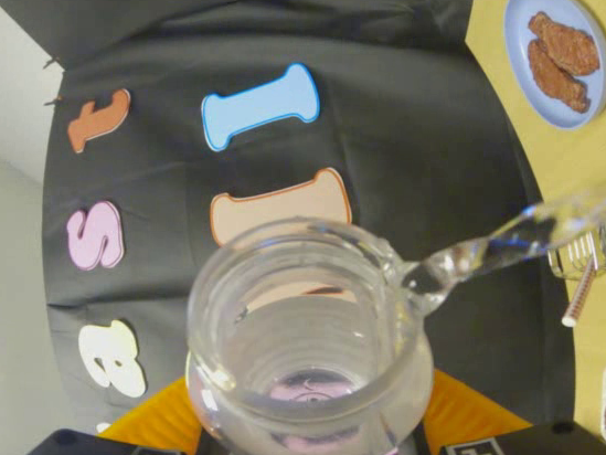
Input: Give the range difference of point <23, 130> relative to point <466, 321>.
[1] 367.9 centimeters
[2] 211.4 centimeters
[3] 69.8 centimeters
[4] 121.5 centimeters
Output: [3]
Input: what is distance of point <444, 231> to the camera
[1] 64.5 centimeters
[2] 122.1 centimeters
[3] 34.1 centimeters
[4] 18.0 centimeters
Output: [1]
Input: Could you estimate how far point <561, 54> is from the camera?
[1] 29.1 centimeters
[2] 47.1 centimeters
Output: [1]
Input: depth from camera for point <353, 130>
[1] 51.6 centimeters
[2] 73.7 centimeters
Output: [2]
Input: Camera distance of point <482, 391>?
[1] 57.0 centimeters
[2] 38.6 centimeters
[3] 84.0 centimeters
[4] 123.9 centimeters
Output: [1]
